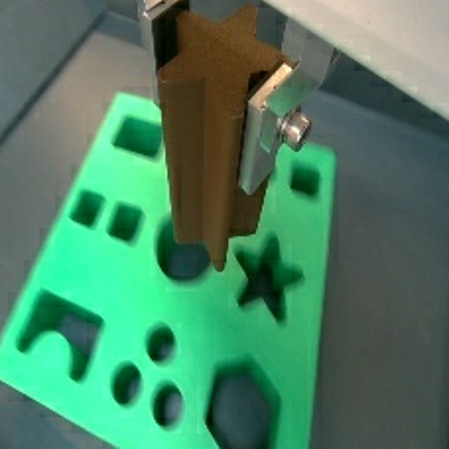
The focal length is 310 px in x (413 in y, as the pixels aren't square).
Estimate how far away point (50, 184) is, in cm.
36.1
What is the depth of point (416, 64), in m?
0.06
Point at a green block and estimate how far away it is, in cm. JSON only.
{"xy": [115, 323], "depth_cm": 23.8}
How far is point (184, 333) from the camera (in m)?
0.23
